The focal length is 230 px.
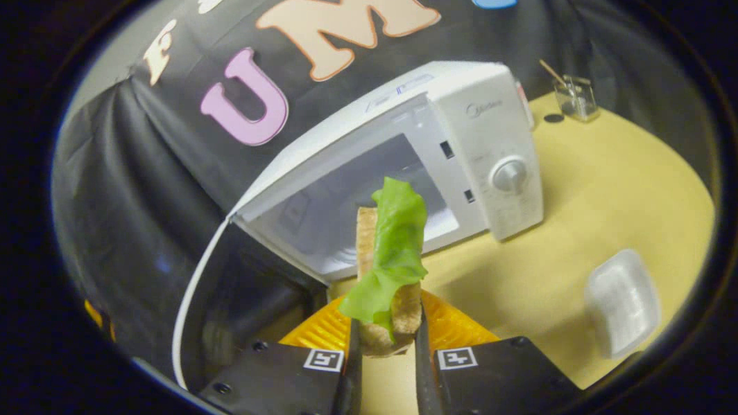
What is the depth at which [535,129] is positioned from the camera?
41.3 cm

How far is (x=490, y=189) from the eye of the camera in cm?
21.8

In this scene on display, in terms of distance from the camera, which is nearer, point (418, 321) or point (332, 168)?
point (418, 321)

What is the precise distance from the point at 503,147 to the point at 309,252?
1.072 feet

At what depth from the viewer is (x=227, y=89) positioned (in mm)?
448

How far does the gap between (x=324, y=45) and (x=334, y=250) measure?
0.51 meters

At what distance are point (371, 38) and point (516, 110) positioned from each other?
0.42 meters

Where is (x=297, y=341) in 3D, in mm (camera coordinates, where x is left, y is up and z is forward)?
(34, -70, 81)

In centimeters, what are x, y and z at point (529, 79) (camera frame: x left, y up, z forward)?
(-43.5, 40.0, 39.1)

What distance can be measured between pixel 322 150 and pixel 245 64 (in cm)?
50.0

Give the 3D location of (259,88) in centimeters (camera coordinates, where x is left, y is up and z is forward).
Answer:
(30.1, 35.1, 45.7)

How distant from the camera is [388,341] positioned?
0.310ft

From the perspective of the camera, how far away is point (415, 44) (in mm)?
372

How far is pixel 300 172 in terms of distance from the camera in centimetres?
23.0

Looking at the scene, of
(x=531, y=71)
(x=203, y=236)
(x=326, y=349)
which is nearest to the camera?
(x=326, y=349)

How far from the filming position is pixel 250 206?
0.876ft

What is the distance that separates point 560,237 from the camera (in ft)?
0.77

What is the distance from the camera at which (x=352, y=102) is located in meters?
0.49

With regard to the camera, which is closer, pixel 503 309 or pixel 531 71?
pixel 503 309

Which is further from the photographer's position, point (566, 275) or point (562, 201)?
point (562, 201)

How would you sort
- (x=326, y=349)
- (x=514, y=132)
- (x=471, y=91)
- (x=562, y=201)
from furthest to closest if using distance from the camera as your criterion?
(x=562, y=201) > (x=514, y=132) > (x=471, y=91) > (x=326, y=349)

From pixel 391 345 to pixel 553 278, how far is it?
256 mm

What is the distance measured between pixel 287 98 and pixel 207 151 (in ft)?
1.06
